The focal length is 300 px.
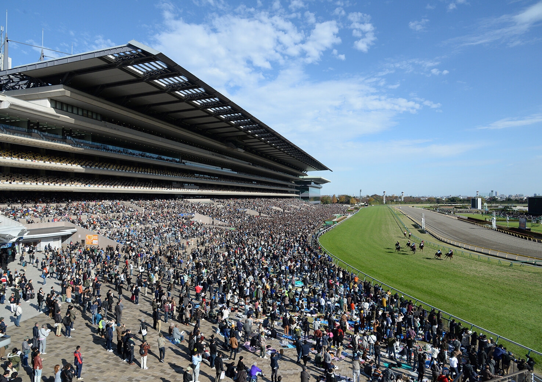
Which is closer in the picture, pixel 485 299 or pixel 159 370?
pixel 159 370

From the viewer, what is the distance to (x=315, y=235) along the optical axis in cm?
3678

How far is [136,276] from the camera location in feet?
61.9

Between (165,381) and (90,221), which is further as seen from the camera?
(90,221)

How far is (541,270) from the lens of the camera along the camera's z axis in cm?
2362

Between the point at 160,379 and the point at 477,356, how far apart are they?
10.5 metres

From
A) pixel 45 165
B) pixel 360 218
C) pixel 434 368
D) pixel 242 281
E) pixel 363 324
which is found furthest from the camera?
pixel 360 218

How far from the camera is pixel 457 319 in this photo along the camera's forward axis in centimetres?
1302

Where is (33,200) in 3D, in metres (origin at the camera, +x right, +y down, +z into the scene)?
(-24.34, 1.00, 30.33)

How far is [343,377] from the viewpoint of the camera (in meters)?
9.21

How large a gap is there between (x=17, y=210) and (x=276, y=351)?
27375 millimetres

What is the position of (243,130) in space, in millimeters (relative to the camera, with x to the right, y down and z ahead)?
(-5383, -11959, 58219)

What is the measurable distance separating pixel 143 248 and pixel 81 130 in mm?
22303

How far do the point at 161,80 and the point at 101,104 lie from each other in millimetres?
8170

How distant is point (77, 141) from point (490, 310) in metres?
42.2

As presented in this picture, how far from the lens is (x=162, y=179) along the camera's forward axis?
49.5 meters

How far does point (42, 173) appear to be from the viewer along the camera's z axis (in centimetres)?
3347

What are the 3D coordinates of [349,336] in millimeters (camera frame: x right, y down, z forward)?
(3295, 6148, 12492)

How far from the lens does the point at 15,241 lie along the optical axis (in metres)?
19.5

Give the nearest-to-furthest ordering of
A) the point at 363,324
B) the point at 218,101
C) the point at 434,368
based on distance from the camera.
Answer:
the point at 434,368
the point at 363,324
the point at 218,101

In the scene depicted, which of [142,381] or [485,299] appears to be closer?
[142,381]

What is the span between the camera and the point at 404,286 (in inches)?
795

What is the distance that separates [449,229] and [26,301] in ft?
187
